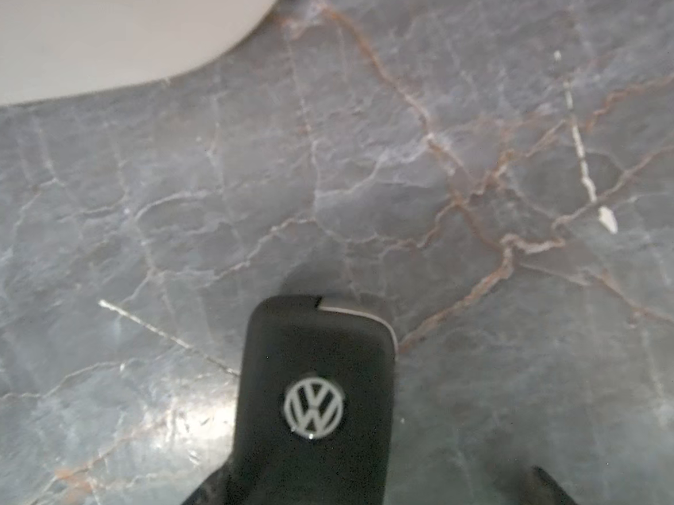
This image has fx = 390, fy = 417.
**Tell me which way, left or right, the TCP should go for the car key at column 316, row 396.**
I'm going with left.

